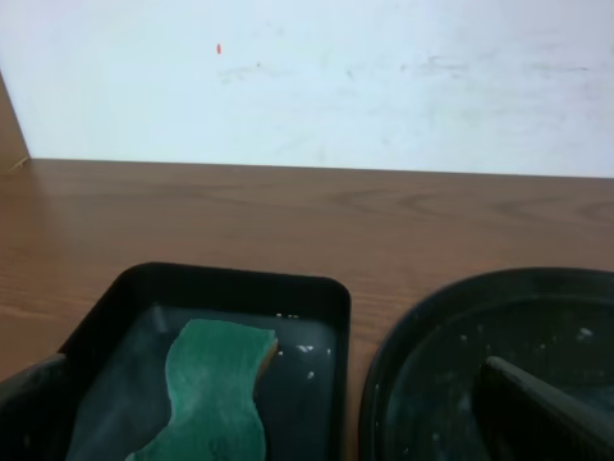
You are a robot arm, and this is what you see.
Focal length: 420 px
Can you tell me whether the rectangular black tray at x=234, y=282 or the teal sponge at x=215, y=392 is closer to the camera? the teal sponge
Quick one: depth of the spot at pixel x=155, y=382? about 289 mm
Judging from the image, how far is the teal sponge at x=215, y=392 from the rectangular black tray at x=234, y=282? about 105 mm
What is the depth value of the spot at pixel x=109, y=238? about 454 mm
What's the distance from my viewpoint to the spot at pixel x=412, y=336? about 318 mm
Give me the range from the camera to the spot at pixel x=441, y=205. about 515 mm
